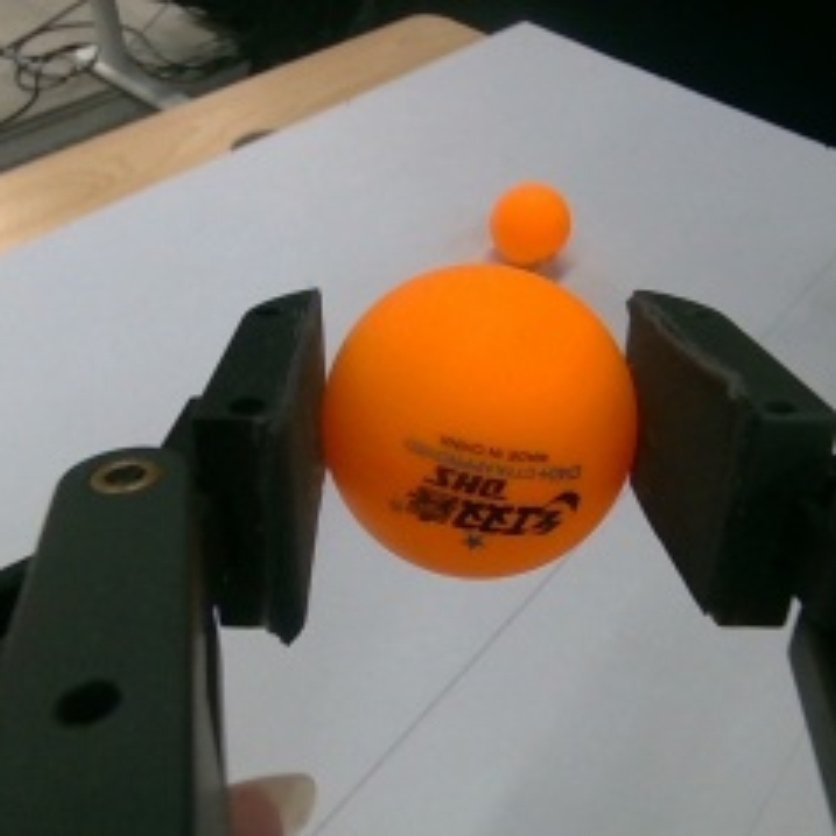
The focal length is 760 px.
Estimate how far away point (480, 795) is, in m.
0.221
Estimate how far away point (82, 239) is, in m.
0.382
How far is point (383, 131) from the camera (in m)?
0.471
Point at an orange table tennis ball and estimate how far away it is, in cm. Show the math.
Position in the image: (533, 211)
Edge pixels: (499, 254), (558, 195)
Apparent size = sqrt((558 - 499)^2 + (254 - 195)^2) = 83 px
True size ≈ 4.0 cm
Depth = focal length * true size / apparent size = 760 * 4.0 / 83 = 36.6 cm
